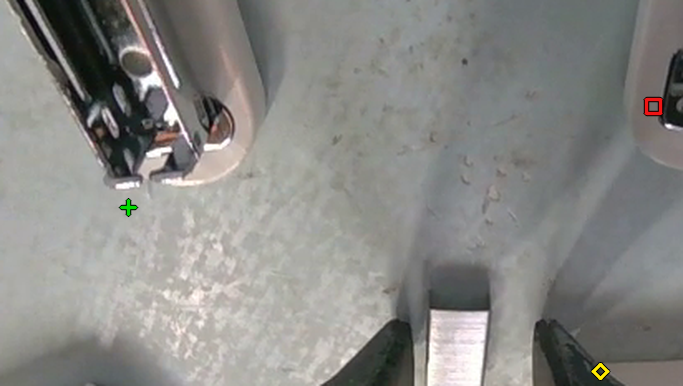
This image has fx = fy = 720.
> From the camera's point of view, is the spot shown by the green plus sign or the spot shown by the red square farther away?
the spot shown by the green plus sign
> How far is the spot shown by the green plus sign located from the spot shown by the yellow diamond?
3.5 in
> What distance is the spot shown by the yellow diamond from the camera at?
4.0 in
